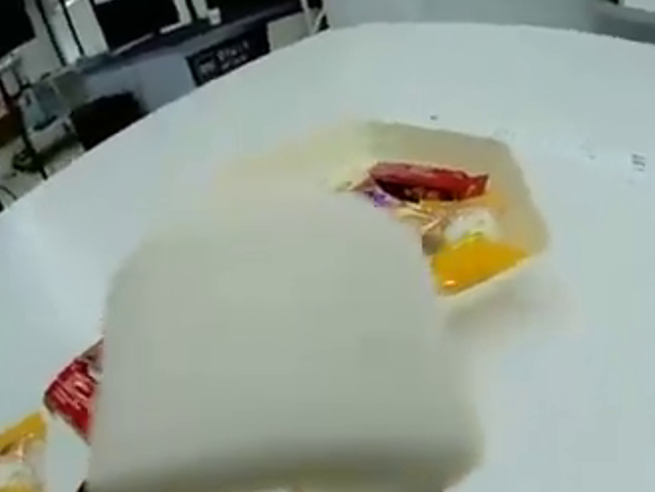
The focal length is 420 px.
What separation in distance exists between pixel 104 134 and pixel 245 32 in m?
1.105

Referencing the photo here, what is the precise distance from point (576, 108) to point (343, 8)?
90.85 inches

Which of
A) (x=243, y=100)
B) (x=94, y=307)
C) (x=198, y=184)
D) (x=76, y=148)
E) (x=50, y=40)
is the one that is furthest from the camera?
(x=50, y=40)

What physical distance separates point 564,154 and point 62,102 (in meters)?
4.970

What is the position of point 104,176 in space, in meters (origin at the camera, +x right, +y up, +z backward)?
(-0.282, 0.092, -0.480)

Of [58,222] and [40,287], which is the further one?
[58,222]

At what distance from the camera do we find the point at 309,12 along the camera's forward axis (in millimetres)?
2299

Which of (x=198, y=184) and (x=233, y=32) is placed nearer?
(x=198, y=184)

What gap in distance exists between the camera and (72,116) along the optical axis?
2.259 m

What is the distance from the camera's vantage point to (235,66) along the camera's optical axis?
2077 mm

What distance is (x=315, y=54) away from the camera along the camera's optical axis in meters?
0.775

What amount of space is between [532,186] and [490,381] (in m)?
0.170

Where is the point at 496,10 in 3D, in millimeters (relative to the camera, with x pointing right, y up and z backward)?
(1037, 1346, -2040)

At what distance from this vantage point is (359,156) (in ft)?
1.093

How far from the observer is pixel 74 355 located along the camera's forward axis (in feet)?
0.759

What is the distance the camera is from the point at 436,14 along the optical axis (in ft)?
6.987

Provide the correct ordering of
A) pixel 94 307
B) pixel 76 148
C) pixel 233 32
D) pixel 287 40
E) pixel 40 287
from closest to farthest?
pixel 94 307, pixel 40 287, pixel 233 32, pixel 287 40, pixel 76 148

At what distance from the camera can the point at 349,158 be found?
33.3 centimetres

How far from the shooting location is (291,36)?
2.262m

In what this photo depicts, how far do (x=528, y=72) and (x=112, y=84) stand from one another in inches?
99.43

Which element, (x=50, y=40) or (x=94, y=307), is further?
(x=50, y=40)

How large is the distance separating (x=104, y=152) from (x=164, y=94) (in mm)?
1749

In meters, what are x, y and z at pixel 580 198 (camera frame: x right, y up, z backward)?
(0.184, 0.035, -0.263)
